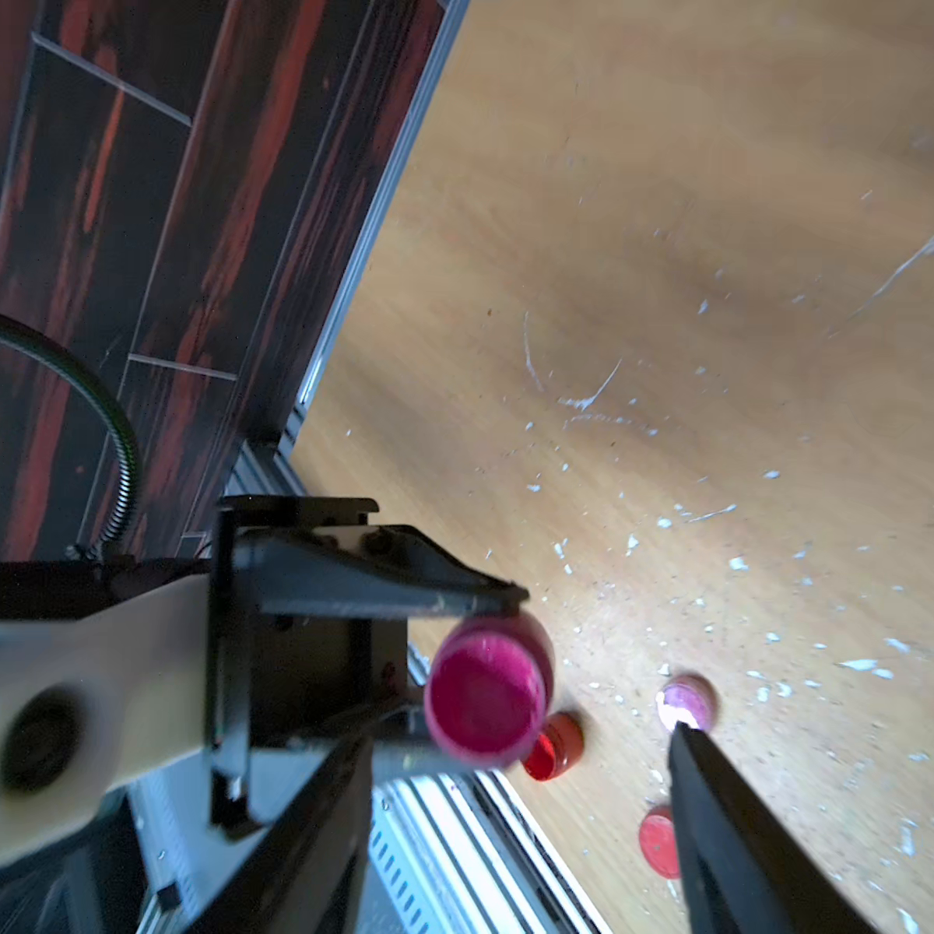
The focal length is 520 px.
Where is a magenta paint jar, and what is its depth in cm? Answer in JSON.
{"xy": [490, 686], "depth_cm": 13.0}
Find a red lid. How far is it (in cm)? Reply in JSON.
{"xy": [656, 831], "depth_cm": 31.6}
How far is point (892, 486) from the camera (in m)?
0.26
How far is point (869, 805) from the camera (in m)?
0.26
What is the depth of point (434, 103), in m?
0.50
